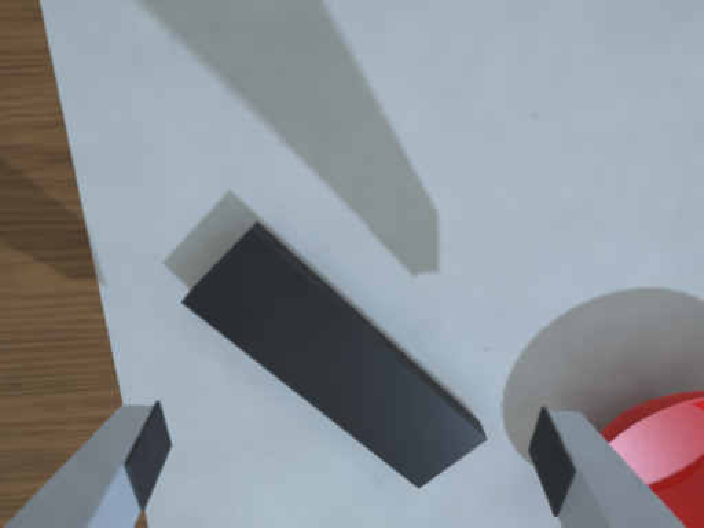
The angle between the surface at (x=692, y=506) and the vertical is 47 deg.
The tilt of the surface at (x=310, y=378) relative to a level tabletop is 0 deg.
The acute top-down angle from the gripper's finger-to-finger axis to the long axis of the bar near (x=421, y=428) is 45 deg.
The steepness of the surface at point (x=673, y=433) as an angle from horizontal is 0 deg.
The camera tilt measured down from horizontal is 69 deg.
